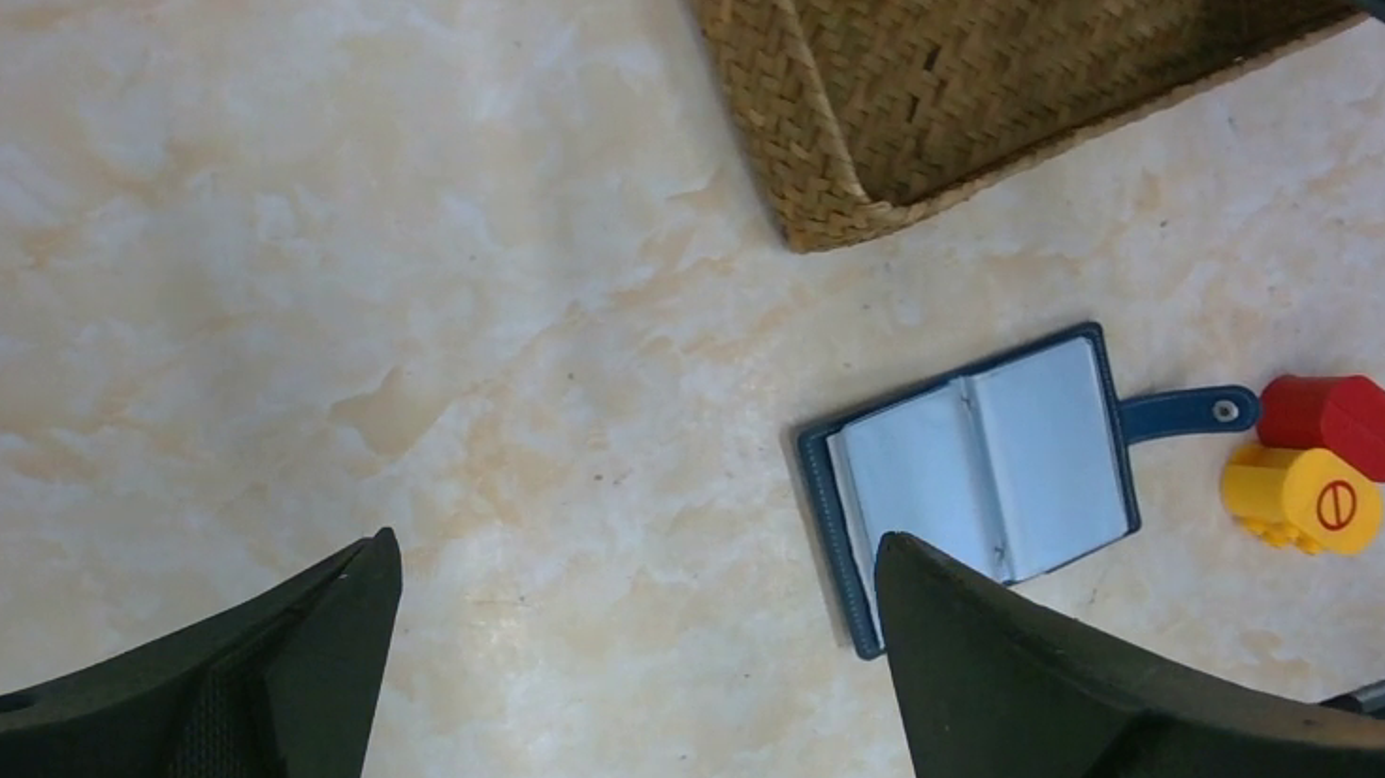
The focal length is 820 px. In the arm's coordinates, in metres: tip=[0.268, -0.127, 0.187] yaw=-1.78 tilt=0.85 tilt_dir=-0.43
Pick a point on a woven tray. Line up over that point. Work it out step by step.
Woven tray: at (901, 95)
Spot straight below the gripper: (528, 480)
Offset right in the picture ≈ 0.154 m
Offset up in the picture ≈ 0.157 m
Picture right, in the arm's axes = (cos(yaw), sin(yaw)) = (cos(-1.78), sin(-1.78)) = (-0.208, -0.978)
Picture up, in the arm's axes = (-sin(yaw), cos(yaw)) = (0.978, -0.208)
Move = offset right · picture right + offset up · picture up = 0.154 · (-0.208, -0.978) + 0.157 · (0.978, -0.208) = (0.122, -0.183) m
Target = tip + move = (0.268, -0.127) + (0.122, -0.183) = (0.390, -0.310) m
Length of the move = √(0.122² + (-0.183)²) = 0.220 m
Lined up before the move (within 0.02 m)? 0.220 ≥ 0.02, so no
